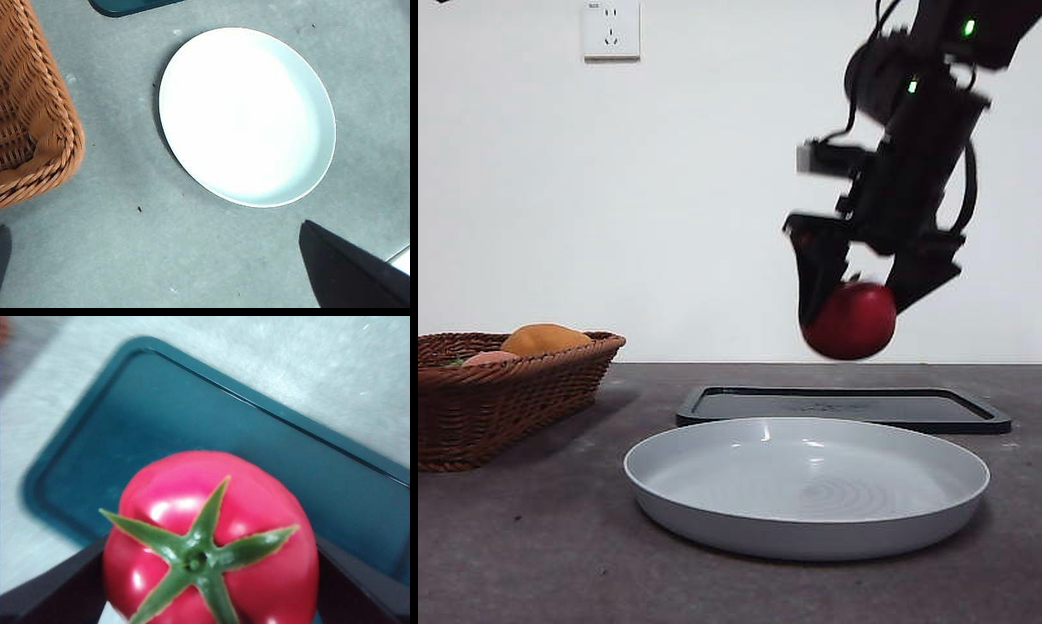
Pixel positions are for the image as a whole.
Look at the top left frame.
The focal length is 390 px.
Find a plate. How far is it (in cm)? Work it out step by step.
Pixel: (247, 114)
Endpoints: (179, 49), (316, 186)
Size in the image = sqrt((316 - 179)**2 + (186 - 49)**2) = 194 px
Real size ~ 18.7 cm
Depth = focal length * real size / size in the image = 390 * 18.7 / 194 = 37.6 cm
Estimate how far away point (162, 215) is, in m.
0.35
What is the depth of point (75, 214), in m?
0.33
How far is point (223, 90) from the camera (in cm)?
39.8
